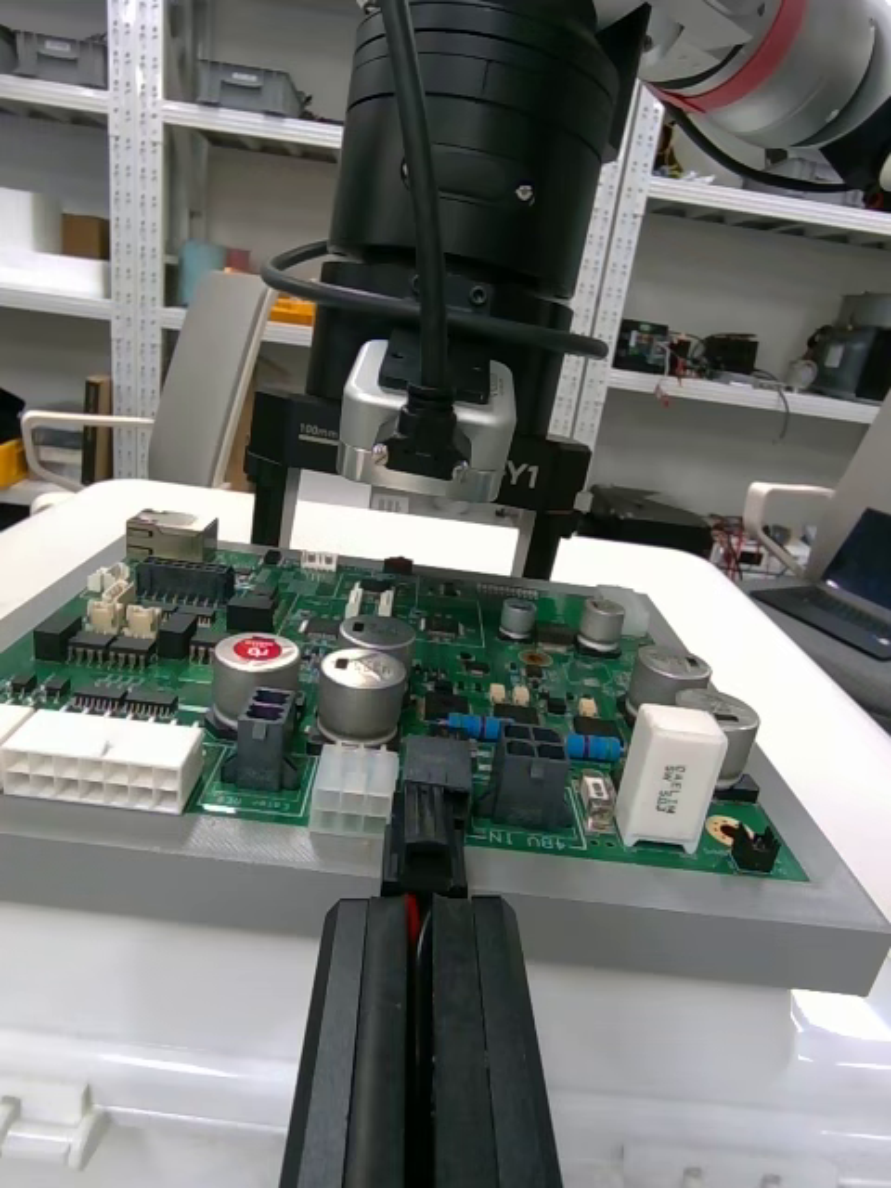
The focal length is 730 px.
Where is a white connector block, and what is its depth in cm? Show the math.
Pixel: (47, 752)
Endpoints: (96, 805), (105, 718)
Span in pixels = √((105 − 96)² + (805 − 718)²) = 87 px
Actual span ≈ 1.6 cm
Depth = focal length × actual span ÷ span in pixels = 730 × 1.6 ÷ 87 = 13.4 cm
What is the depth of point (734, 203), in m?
2.245
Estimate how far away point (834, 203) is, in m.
2.277
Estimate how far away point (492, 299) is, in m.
0.235
